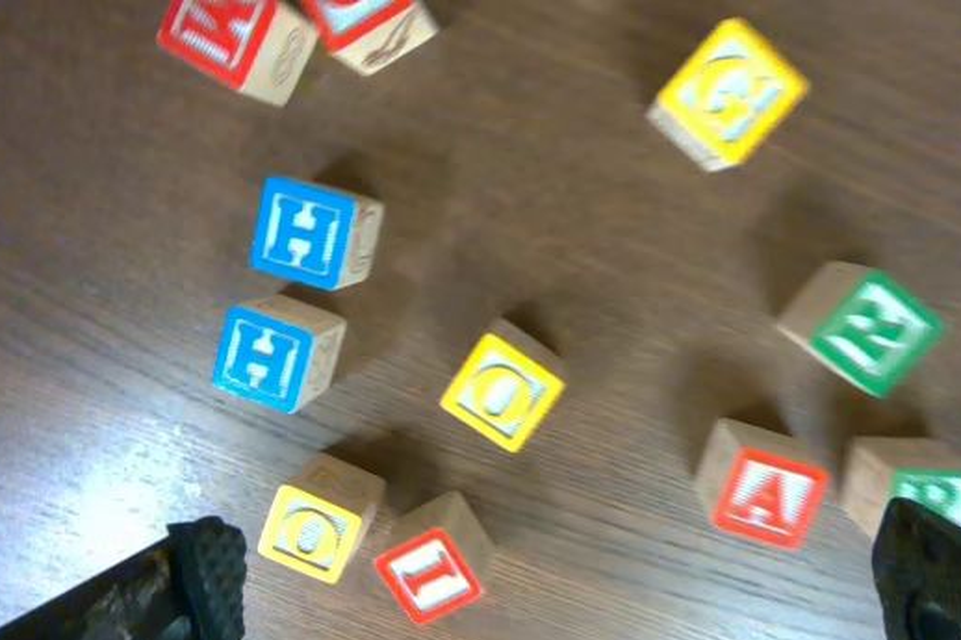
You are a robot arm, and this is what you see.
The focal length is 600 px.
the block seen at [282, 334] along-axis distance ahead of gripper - 10.7 cm.
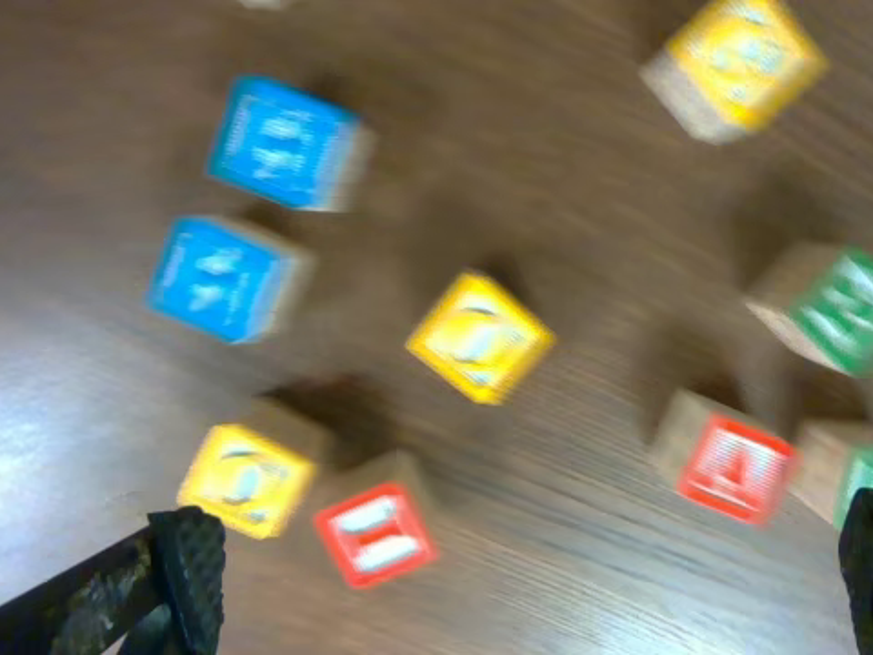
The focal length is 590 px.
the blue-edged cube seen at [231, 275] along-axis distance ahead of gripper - 9.3 cm.
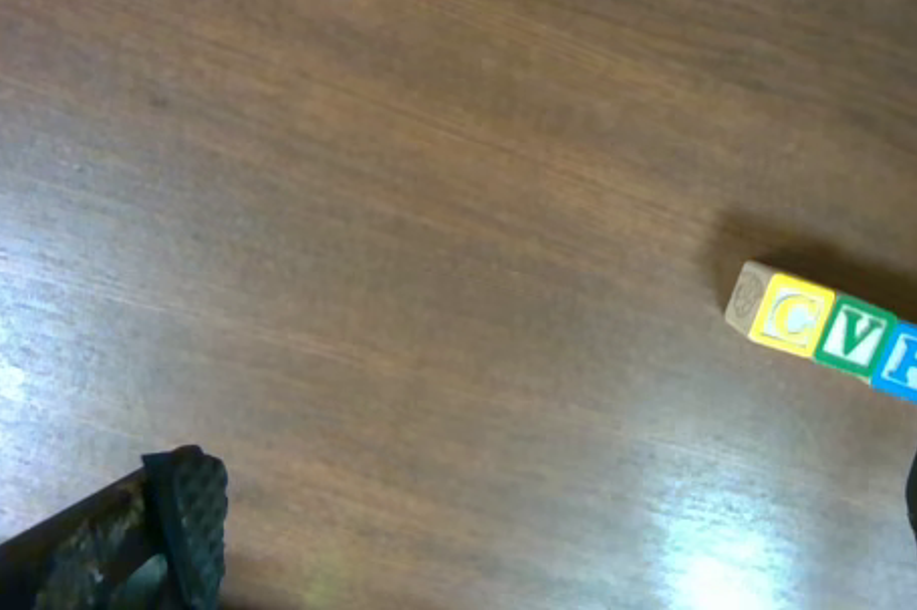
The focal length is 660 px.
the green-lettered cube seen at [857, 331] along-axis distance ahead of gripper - 15.7 cm.
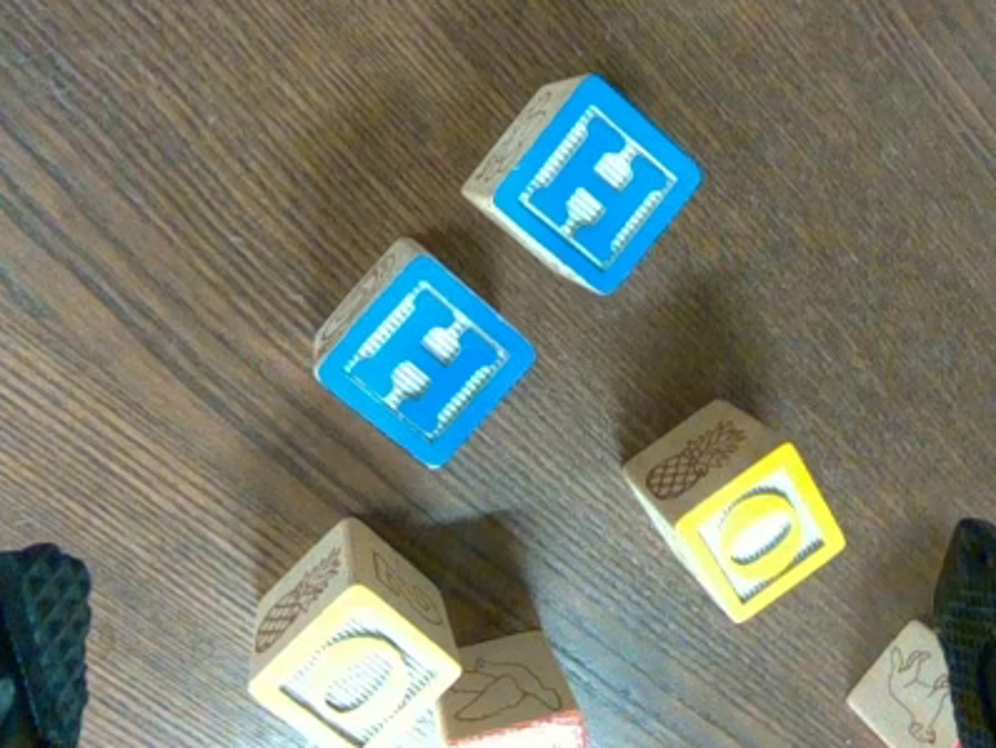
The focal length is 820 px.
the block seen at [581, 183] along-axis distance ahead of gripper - 7.2 cm.
